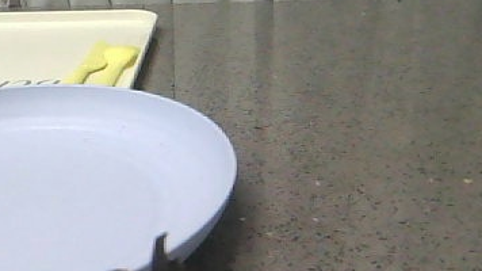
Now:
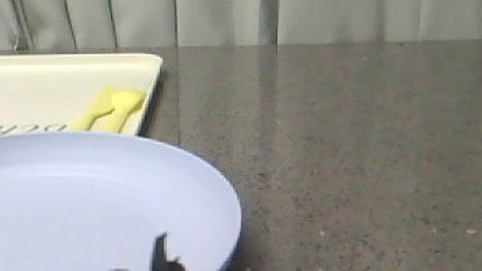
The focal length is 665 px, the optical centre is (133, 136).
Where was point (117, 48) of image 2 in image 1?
[110, 4]
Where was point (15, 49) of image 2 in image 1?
[7, 6]
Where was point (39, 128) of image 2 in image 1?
[32, 83]
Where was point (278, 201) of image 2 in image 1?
[273, 153]
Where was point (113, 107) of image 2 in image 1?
[106, 63]
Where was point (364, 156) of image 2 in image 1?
[361, 109]
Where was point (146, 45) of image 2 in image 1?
[141, 2]
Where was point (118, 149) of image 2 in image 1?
[112, 103]
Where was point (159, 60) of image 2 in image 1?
[153, 16]
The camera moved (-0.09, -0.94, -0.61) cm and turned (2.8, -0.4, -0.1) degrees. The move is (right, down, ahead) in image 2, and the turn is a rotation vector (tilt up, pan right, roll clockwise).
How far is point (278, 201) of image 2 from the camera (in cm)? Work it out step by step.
In image 1: (273, 153)
Lens distortion: small
Without the rotation = (273, 153) rotated by (-2.8, 0.4, 0.1) degrees = (278, 186)
Shift in y = 186 - 201 = -15 px
Pixels from centre = 186 - 136 = 50 px
Depth = (focal length * move down - pixels from centre * move ahead) / shift = (665 * (-0.94) - 50 * (-0.61)) / (-15) = (-625.1 - (-30.5)) / (-15) = -594.6 / (-15) = 39.6 cm
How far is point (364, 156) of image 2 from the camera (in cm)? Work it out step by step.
In image 1: (361, 109)
Lens distortion: small
Without the rotation = (361, 109) rotated by (-2.8, 0.4, 0.1) degrees = (366, 142)
Shift in y = 142 - 156 = -14 px
Pixels from centre = 142 - 136 = 6 px
Depth = (focal length * move down - pixels from centre * move ahead) / shift = (665 * (-0.94) - 6 * (-0.61)) / (-14) = (-625.1 - (-3.66)) / (-14) = -621.44 / (-14) = 44.4 cm
